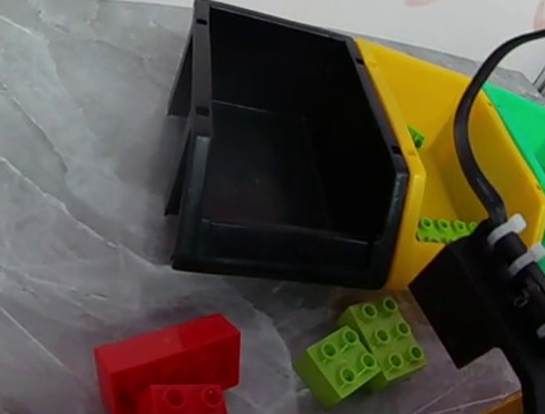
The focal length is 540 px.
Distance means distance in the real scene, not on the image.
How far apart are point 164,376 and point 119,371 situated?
2.2cm

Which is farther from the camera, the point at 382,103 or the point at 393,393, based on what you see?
the point at 382,103

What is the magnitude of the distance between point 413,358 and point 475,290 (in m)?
0.113

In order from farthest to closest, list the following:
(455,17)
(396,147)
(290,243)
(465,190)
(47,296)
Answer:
(455,17), (465,190), (396,147), (290,243), (47,296)

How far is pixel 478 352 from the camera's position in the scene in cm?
17.6

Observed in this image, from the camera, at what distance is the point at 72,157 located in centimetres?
31.3

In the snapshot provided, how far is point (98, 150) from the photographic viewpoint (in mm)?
324

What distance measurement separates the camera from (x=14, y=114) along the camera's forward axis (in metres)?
0.317

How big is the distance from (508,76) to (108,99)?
0.564 m

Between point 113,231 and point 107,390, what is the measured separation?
104mm

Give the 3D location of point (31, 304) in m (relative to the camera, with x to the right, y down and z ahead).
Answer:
(-0.119, 0.049, 0.241)

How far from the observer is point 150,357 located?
212mm

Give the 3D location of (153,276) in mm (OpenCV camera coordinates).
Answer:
(-63, 37, 279)

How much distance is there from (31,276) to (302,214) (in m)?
0.175

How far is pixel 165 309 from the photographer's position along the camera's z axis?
0.269m

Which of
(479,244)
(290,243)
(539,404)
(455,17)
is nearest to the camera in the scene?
(539,404)

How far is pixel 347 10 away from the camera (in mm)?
544

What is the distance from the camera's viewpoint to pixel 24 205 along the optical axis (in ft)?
0.909

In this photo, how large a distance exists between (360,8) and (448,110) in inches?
7.34

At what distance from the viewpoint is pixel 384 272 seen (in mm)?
290

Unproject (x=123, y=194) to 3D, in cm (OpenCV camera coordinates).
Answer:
(-8.8, -0.8, 30.8)

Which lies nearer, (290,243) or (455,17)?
(290,243)
